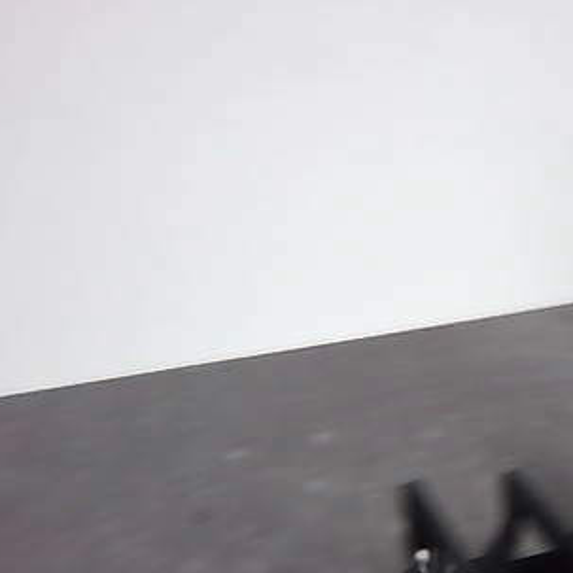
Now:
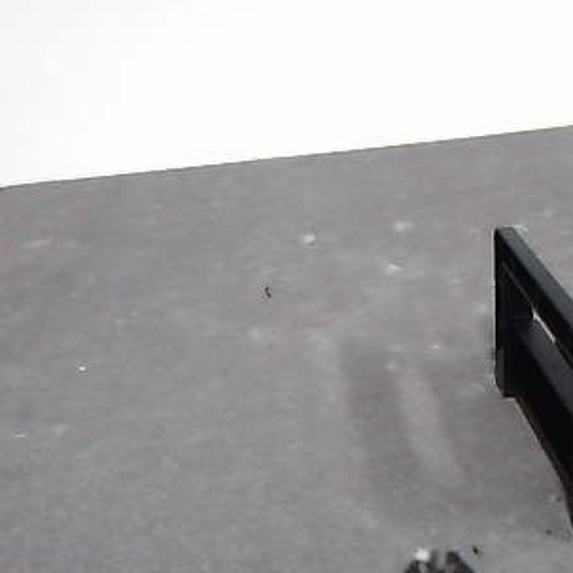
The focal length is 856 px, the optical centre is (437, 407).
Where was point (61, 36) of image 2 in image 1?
out of view
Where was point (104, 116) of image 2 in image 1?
[39, 337]
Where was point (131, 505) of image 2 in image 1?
out of view
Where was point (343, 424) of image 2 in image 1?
out of view
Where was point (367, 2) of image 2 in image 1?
[284, 229]
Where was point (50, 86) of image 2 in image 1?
out of view
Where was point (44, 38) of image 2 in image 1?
out of view
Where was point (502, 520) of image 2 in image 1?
out of view
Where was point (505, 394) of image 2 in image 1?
out of view
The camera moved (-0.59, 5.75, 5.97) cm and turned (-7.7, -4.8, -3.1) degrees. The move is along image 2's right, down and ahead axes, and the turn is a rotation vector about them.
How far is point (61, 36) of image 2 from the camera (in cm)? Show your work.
In image 1: out of view, so can't triangulate
Depth ≈ 67.0 cm
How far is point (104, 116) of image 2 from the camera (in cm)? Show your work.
In image 1: (39, 337)
Lens distortion: small
Without the rotation = (39, 337) rotated by (7.7, 4.8, 3.1) degrees = (123, 204)
Disparity in y = 204 - 116 = 88 px
Pixels from centre = 204 - 407 = -203 px
Depth = (focal length × move down - pixels from centre × move ahead) / disparity = (856 × 5.75 - (-203) × 5.97) / 88 = (4922 - (-1211.91)) / 88 = 6133.91 / 88 = 69.7 cm
